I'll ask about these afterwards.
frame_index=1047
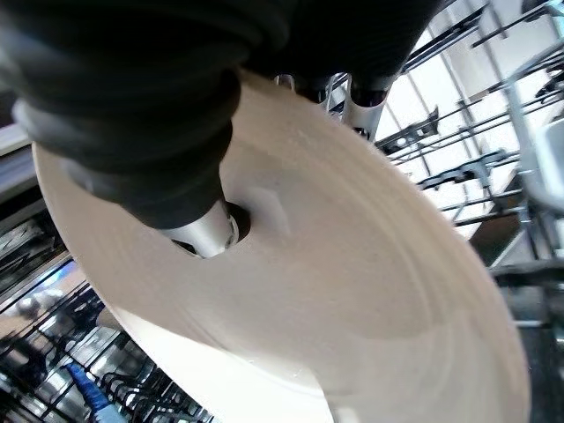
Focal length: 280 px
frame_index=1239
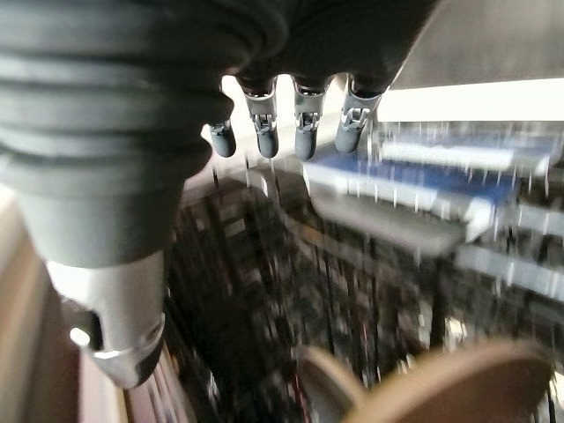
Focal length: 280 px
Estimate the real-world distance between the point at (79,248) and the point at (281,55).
68 mm

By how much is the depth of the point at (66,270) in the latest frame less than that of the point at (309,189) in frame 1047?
27 mm

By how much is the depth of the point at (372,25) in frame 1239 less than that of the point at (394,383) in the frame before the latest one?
60 mm

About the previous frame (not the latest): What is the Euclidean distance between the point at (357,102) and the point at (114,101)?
97 mm

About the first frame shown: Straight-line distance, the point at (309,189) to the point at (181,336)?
158 mm

